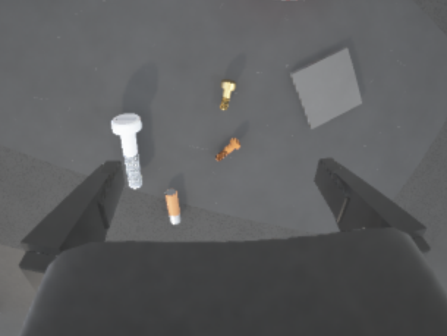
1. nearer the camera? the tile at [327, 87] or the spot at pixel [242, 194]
The nearer one is the tile at [327, 87].
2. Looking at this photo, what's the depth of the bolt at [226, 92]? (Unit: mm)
About 258mm.
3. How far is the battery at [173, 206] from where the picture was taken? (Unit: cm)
Its depth is about 33cm.
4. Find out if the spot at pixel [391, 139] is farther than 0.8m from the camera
No.
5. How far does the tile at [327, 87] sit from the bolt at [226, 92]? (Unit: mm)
About 112mm, straight-line.
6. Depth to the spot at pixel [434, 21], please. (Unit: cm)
The depth is 24cm.
